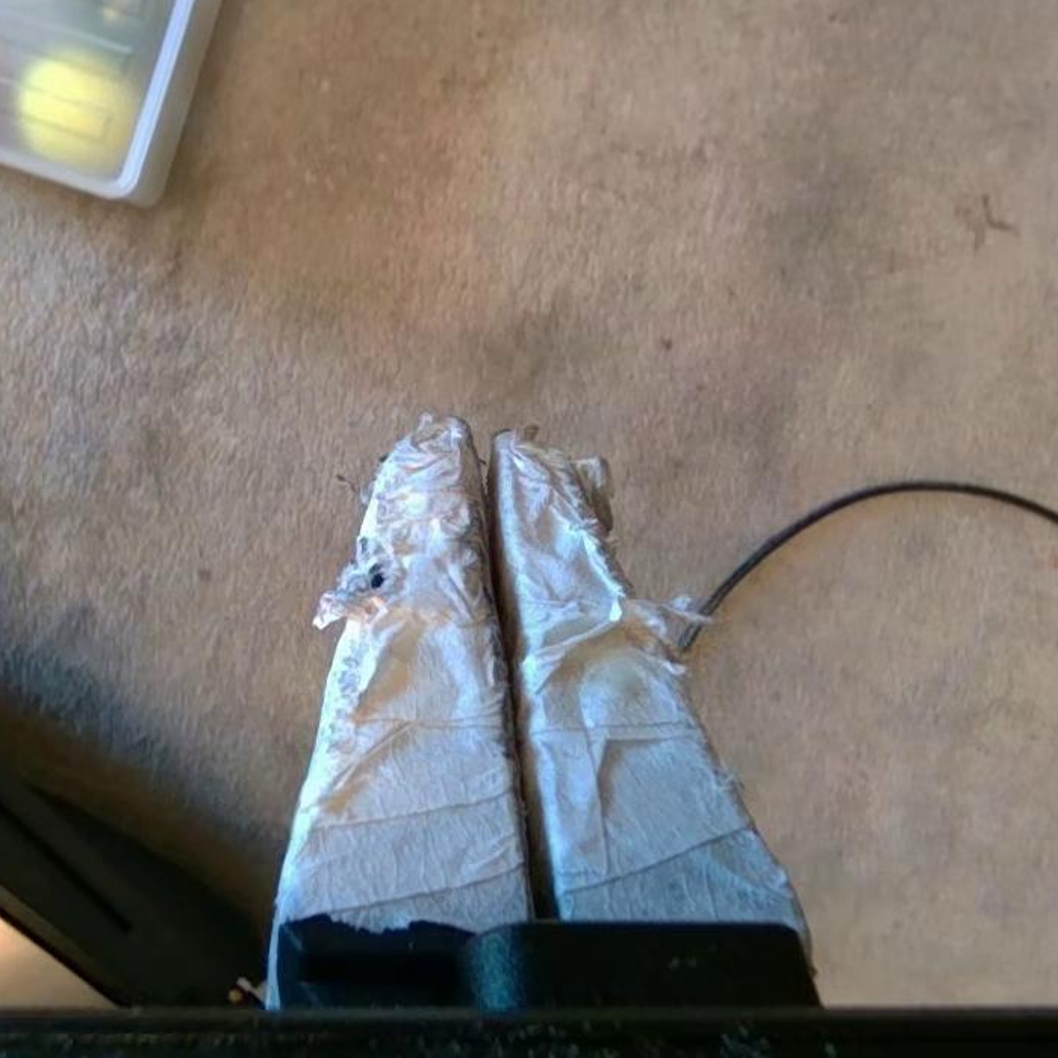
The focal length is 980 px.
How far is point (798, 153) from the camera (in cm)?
54.6
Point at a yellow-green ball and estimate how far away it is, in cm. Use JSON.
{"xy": [73, 102], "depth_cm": 49.8}
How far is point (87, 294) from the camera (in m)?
0.56
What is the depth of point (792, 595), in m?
0.56
